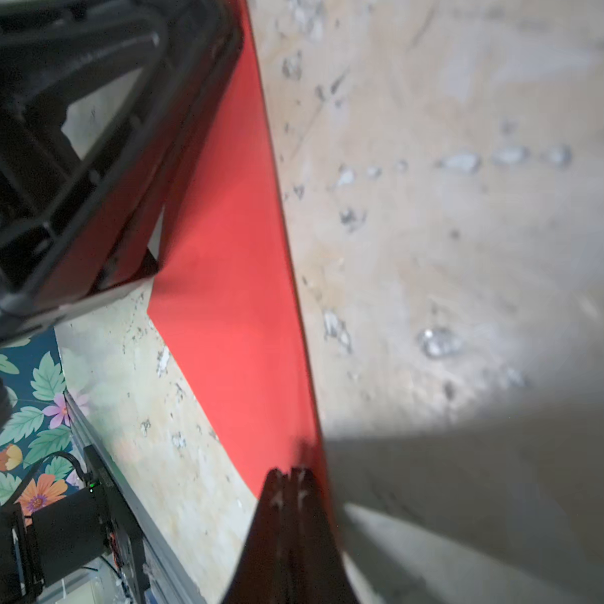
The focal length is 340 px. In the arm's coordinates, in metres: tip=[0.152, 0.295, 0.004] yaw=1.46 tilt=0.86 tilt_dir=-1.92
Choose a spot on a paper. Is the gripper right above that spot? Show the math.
Paper: at (236, 292)
Spot straight below the gripper: (292, 479)
Offset right in the picture ~ -0.024 m
Offset up in the picture ~ 0.048 m
Picture right, in the arm's axes = (cos(yaw), sin(yaw)) = (cos(1.46), sin(1.46)) = (0.111, 0.994)
Picture up, in the arm's axes = (-sin(yaw), cos(yaw)) = (-0.994, 0.111)
Move = offset right * picture right + offset up * picture up = -0.024 * (0.111, 0.994) + 0.048 * (-0.994, 0.111) = (-0.050, -0.019) m
New position = tip + move = (0.152, 0.295) + (-0.050, -0.019) = (0.102, 0.276) m
Distance to move = sqrt((-0.050)**2 + (-0.019)**2) = 0.053 m
Lined up (within 0.02 m)? 0.053 >= 0.02, so no
